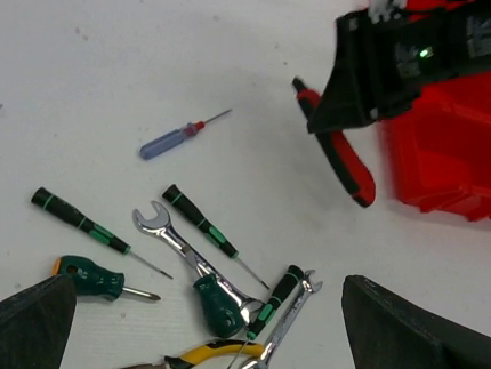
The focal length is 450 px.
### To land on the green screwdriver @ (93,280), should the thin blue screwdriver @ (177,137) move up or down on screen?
down

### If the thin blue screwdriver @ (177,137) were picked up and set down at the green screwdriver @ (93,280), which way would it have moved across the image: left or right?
left

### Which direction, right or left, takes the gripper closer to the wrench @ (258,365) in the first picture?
right

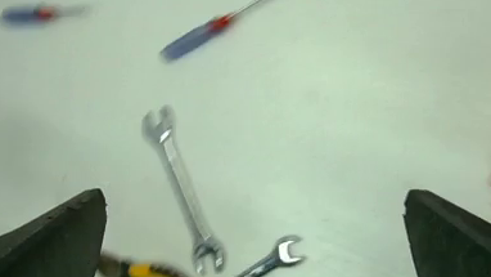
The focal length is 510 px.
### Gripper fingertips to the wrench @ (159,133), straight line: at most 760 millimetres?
yes

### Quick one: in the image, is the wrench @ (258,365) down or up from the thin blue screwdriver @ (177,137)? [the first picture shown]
down

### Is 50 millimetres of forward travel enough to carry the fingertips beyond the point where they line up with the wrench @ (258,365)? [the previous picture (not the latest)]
no

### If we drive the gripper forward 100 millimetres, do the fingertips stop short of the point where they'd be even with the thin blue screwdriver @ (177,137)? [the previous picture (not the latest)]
yes

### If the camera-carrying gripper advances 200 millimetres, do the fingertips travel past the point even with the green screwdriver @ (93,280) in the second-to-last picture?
yes

